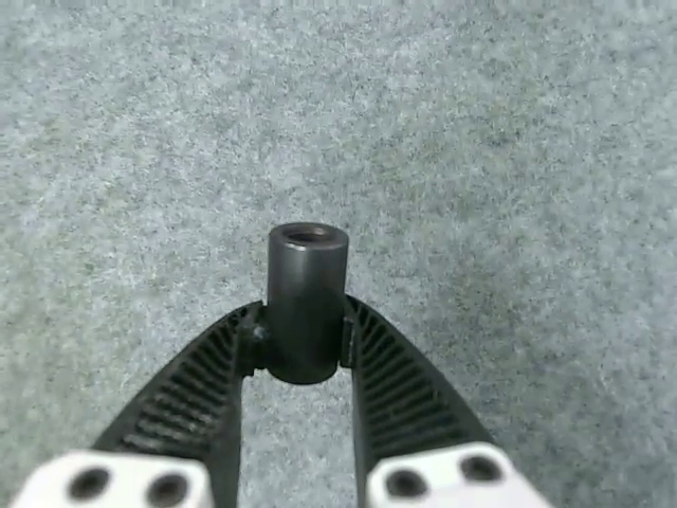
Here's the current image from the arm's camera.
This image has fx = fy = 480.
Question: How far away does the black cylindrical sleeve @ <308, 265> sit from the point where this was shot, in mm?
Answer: I'd estimate 110 mm.

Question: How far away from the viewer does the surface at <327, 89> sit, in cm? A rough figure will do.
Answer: It's roughly 18 cm from the lens.

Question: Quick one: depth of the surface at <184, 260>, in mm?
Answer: Estimated at 174 mm.

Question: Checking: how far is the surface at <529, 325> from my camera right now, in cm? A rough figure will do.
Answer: 16 cm from the camera.

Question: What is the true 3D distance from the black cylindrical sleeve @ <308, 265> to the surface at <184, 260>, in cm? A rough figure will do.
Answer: The distance is about 8 cm.

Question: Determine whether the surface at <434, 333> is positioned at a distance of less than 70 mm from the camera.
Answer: No.

